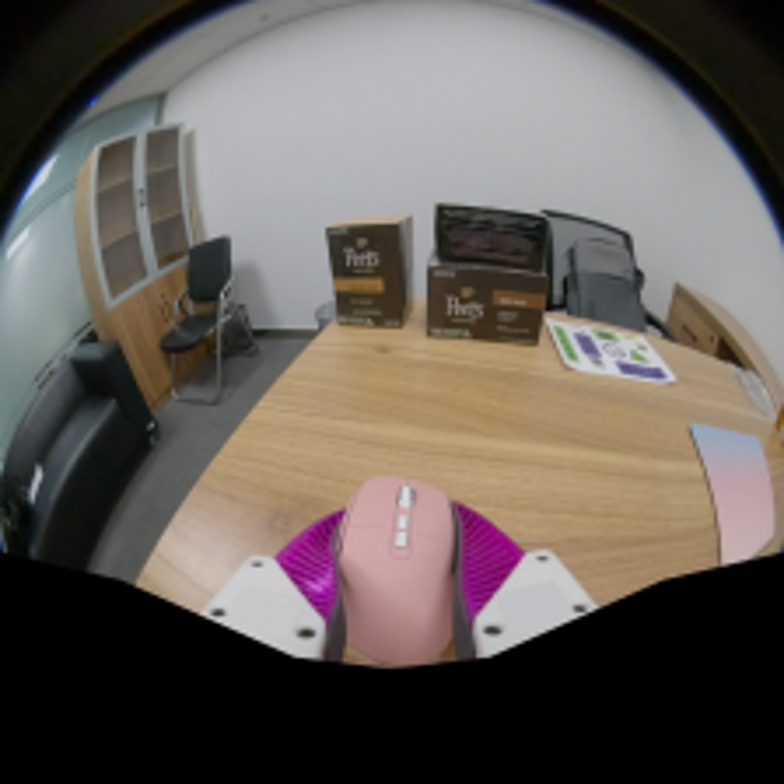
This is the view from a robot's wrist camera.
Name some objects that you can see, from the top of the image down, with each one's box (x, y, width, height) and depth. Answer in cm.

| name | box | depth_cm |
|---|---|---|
| black office chair | [542, 210, 134, 133] | 82.8 |
| brown coffee box | [326, 217, 87, 112] | 36.1 |
| black office chair | [161, 238, 98, 168] | 150.2 |
| gray backpack | [564, 238, 84, 94] | 81.9 |
| brown coffee box | [427, 252, 123, 94] | 34.9 |
| colorful sticker sheet | [546, 318, 130, 67] | 35.9 |

